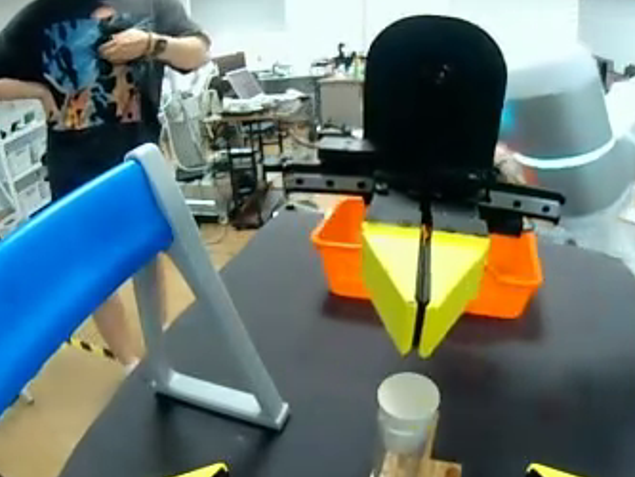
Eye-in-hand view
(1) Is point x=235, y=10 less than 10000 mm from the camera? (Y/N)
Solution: Y
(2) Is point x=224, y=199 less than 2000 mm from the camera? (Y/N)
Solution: N
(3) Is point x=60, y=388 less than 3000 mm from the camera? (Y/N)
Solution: Y
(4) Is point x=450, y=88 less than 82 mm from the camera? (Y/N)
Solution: N
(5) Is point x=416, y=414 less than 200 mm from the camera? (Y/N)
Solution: Y
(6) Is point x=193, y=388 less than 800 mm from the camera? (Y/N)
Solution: Y
